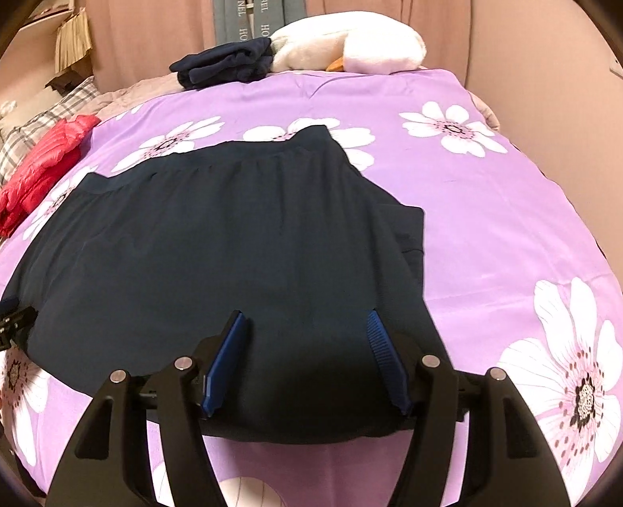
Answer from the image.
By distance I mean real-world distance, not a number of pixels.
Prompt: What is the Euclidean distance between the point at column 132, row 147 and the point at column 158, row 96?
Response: I'd say 23.7 cm.

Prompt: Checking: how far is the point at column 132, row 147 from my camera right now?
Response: Looks like 44.7 cm.

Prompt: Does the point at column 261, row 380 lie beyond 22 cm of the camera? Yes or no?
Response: no

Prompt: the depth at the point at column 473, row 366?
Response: It's 12.1 cm away.

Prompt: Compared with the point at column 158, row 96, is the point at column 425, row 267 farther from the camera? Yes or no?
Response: no

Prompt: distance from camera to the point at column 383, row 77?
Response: I'd say 48.8 cm.

